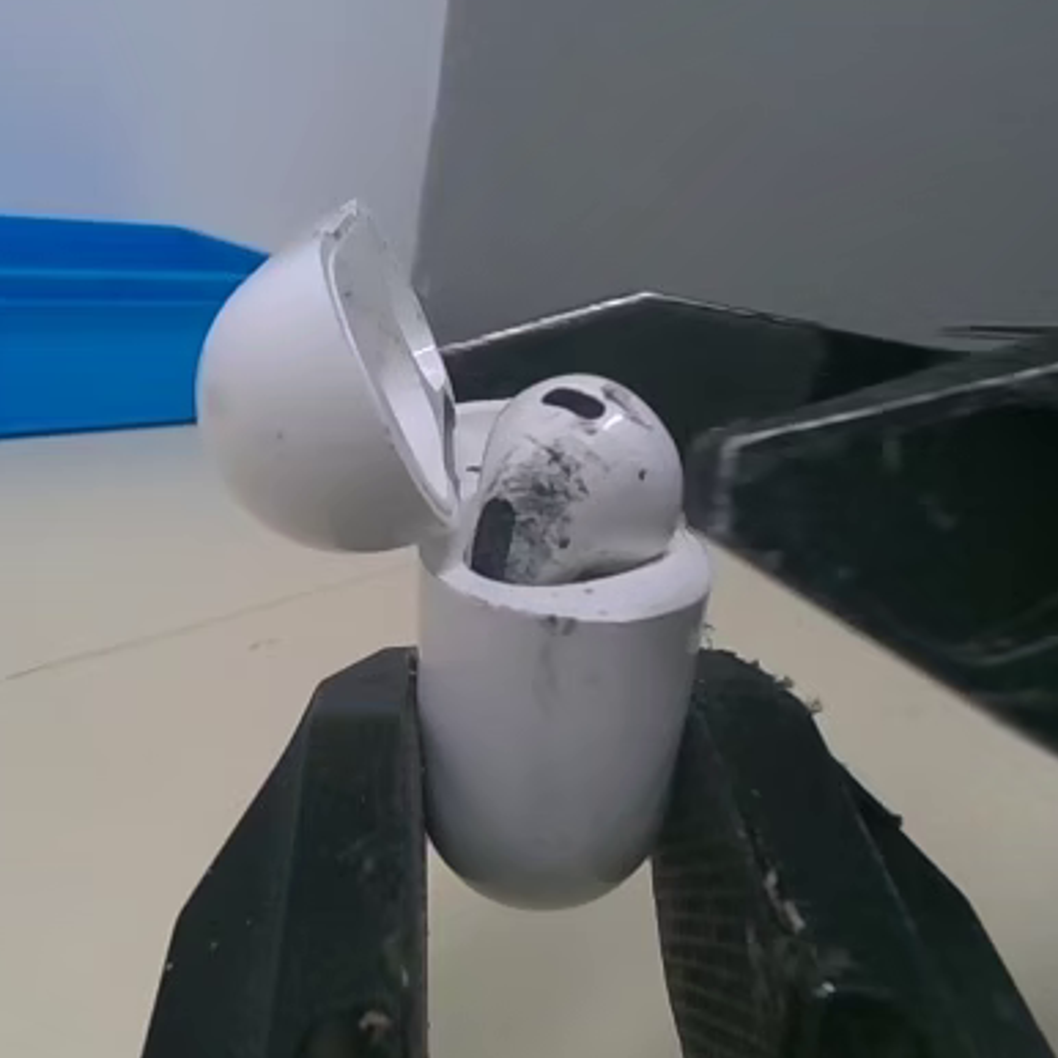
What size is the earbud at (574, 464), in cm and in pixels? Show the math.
True size ≈ 1.4 cm
Opposite edges: (574, 376), (574, 579)
Size in the image = 579 - 376 = 203 px
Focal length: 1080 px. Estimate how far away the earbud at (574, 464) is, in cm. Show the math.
Depth = focal length · true size / size in the image = 1080 · 1.4 / 203 = 7.4 cm
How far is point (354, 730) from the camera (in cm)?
7.4
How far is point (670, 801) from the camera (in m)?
0.08
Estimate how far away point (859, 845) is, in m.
0.06
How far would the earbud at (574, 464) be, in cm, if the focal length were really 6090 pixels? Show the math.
Depth = focal length · true size / size in the image = 6090 · 1.4 / 203 = 42.0 cm
